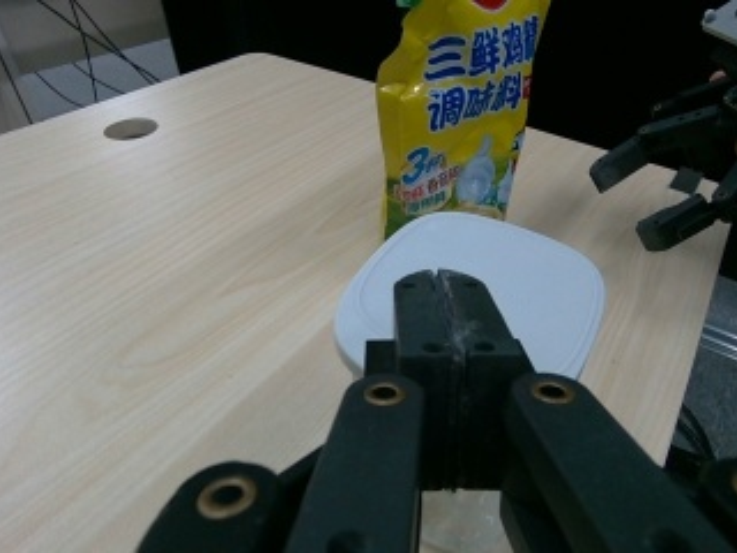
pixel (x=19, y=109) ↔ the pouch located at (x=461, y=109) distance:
1674 millimetres
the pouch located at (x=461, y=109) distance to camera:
263 millimetres
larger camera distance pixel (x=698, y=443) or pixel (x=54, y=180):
Pixel (x=698, y=443)
